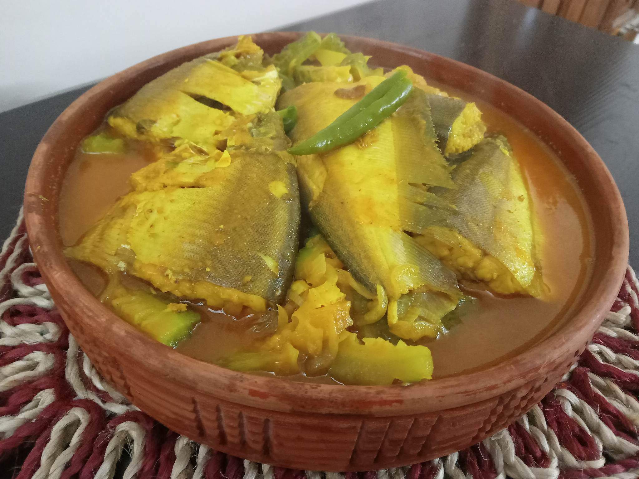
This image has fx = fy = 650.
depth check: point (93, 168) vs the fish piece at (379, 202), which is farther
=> point (93, 168)
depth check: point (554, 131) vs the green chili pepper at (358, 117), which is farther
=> point (554, 131)
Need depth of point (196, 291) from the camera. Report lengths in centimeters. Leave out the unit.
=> 29.1
